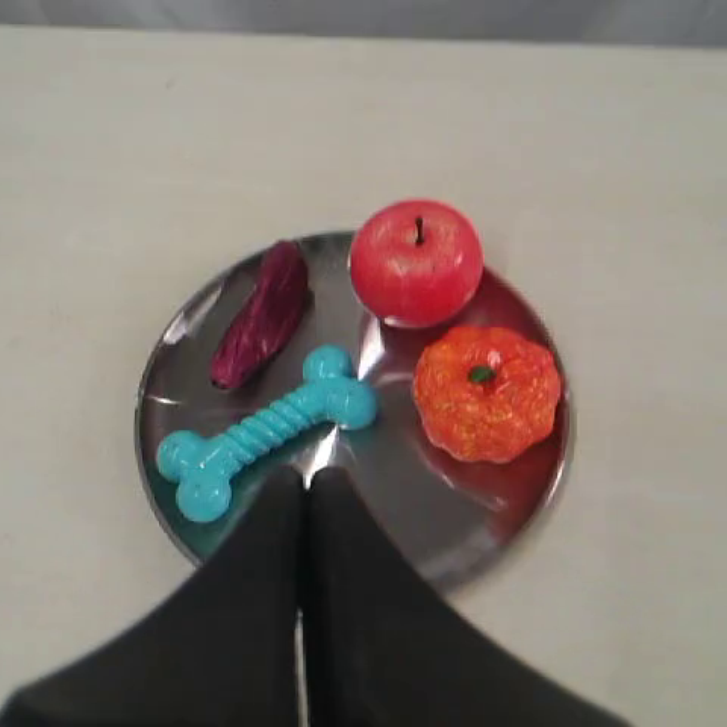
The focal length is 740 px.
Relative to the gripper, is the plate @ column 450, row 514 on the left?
no

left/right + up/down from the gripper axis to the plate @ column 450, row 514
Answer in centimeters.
The gripper should go 9 centimeters to the right and 17 centimeters down.

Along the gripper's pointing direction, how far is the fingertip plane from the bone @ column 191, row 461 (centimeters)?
The bone @ column 191, row 461 is 28 centimeters ahead.

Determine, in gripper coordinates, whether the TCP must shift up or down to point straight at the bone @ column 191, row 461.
In the gripper's own frame, pointing straight at the bone @ column 191, row 461 requires the gripper to move down.

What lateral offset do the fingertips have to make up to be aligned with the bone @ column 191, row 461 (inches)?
Just about 2 inches to the left.

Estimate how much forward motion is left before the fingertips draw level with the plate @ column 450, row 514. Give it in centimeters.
Approximately 25 centimeters.

